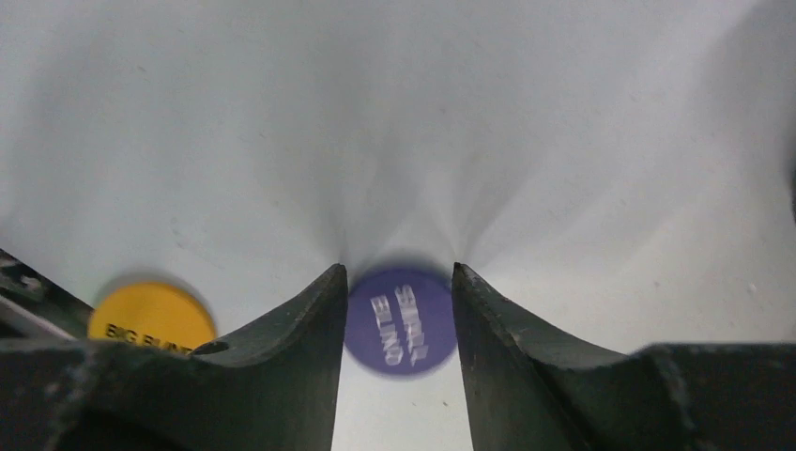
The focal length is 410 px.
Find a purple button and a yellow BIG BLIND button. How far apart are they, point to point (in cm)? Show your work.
Purple button: at (399, 326), depth ≈ 14.9 cm
Yellow BIG BLIND button: at (150, 315), depth ≈ 15.0 cm
Difference in the image plane ≈ 9.3 cm
Depth difference = 15.0 - 14.9 = 0.1 cm
Total distance = sqrt(difference in the image plane^2 + depth difference^2) = sqrt(9.3^2 + 0.1^2) = 9.3 cm
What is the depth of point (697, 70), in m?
0.130
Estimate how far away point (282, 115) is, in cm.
13.3
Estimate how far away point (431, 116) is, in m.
0.133
